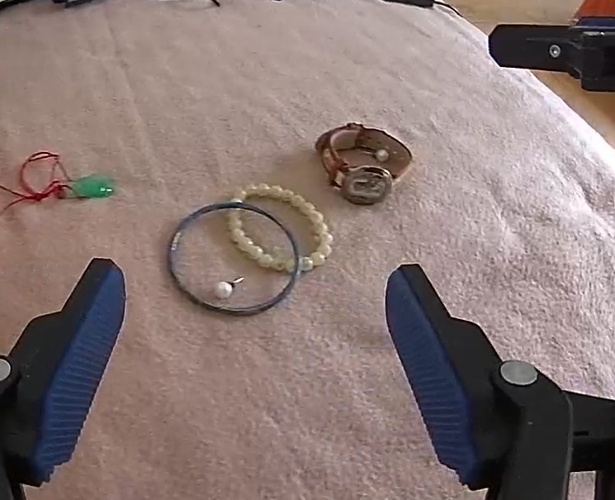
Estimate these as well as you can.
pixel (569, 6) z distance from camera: 1728 mm
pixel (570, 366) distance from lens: 282 mm
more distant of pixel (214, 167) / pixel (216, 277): pixel (214, 167)
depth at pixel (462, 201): 348 mm
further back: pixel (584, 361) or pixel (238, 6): pixel (238, 6)
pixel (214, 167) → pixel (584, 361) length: 269 mm
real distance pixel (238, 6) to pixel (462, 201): 289 mm
